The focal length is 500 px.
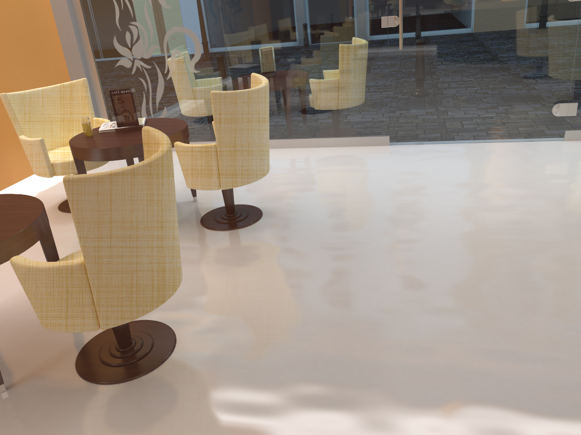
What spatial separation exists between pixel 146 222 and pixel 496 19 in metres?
3.95

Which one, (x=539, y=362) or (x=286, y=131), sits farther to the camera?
(x=286, y=131)

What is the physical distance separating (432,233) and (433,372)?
135 centimetres

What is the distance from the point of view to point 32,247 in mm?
3678

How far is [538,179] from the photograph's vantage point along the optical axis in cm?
399

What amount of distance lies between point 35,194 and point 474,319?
4148mm

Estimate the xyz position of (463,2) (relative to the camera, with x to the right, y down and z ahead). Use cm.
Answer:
(155, -194, 452)

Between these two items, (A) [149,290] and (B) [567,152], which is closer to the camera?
(A) [149,290]

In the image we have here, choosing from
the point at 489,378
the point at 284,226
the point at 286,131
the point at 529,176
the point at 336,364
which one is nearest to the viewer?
the point at 489,378

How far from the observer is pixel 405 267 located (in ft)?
9.64

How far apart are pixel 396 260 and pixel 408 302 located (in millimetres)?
454

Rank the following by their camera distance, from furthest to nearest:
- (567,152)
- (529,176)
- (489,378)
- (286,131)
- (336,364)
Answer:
(286,131) → (567,152) → (529,176) → (336,364) → (489,378)

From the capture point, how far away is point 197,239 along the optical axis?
3.54m

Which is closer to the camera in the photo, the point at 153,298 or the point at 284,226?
the point at 153,298

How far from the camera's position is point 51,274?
6.17 feet

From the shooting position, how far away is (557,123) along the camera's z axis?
4767mm

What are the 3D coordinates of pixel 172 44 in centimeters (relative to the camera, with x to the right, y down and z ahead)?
(-124, -182, 527)

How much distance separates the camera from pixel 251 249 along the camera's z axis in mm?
3327

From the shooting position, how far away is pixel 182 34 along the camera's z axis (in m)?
5.21

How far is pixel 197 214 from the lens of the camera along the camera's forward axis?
3960 millimetres

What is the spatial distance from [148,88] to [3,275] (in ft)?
9.47

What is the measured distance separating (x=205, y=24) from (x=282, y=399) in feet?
13.7

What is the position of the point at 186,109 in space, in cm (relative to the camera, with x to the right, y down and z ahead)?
(-115, -119, 554)
